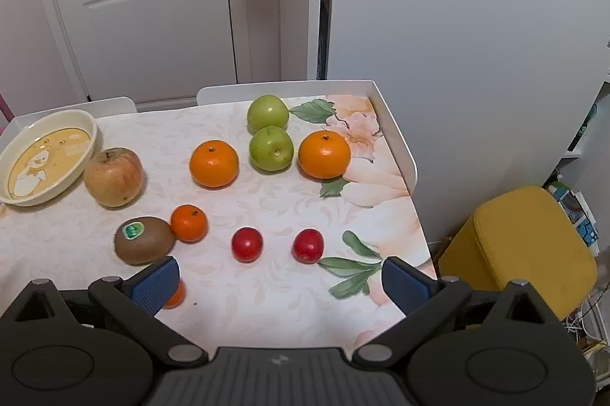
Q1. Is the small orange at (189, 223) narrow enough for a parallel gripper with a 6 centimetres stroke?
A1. yes

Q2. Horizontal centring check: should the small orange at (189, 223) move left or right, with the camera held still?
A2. right

